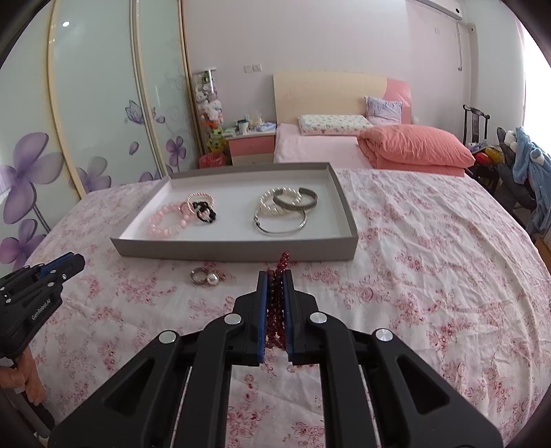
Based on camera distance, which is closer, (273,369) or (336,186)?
(273,369)

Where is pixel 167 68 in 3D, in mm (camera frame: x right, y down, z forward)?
(-954, -1380, 1335)

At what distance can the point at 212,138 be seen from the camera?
1.95 metres

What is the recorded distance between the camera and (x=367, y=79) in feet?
5.33

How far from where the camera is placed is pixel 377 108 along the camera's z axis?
1.68 m

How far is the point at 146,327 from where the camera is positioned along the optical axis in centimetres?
16.8

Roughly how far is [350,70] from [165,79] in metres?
1.76

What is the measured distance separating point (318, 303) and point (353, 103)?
2.18m

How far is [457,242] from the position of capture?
0.716 ft

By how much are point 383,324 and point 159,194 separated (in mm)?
407

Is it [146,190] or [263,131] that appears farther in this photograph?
[263,131]

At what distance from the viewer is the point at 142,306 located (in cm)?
18.9

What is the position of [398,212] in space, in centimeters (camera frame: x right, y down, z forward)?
(18.5, -1.7, 28.0)

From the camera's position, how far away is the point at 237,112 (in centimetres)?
198.8

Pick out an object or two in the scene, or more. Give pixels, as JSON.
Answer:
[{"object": "dark red bead bracelet", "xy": [276, 300]}]

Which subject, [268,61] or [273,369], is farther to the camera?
[268,61]

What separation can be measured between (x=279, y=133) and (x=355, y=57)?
3.893 ft

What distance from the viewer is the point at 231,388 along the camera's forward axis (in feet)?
0.41
